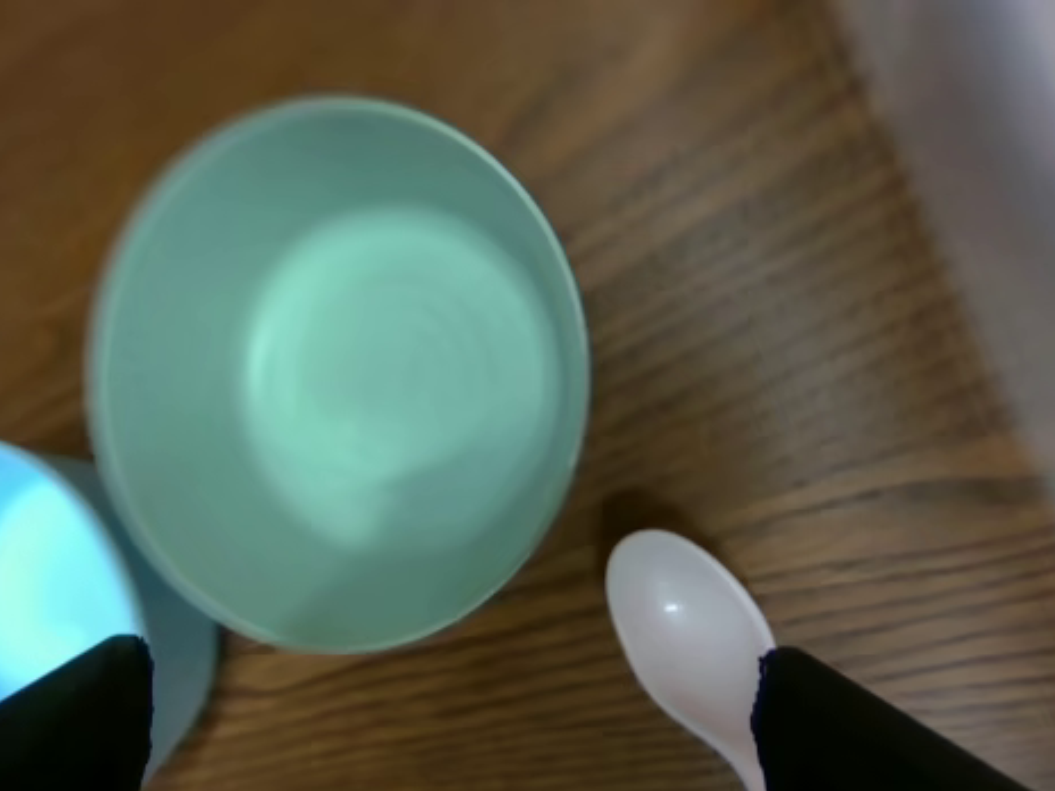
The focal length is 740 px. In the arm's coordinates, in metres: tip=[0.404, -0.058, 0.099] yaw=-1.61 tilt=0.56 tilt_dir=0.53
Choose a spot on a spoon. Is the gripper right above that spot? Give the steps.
Spoon: pixel (696, 639)
Spot straight below the gripper: (580, 545)
Gap right in the image ~ 0.029 m
Gap up in the image ~ -0.020 m
Image right, in the arm's axes = (cos(yaw), sin(yaw)) = (cos(-1.61), sin(-1.61)) = (-0.039, -0.999)
Image up, in the arm's axes = (-sin(yaw), cos(yaw)) = (0.999, -0.039)
Move = gap right * image right + gap up * image up = 0.029 * (-0.039, -0.999) + (-0.020) * (0.999, -0.039) = (-0.021, -0.028) m
Target = tip + move = (0.404, -0.058) + (-0.021, -0.028) = (0.383, -0.086) m
Distance to move = sqrt((-0.021)**2 + (-0.028)**2) = 0.035 m
Lined up (within 0.02 m)? 0.035 >= 0.02, so no
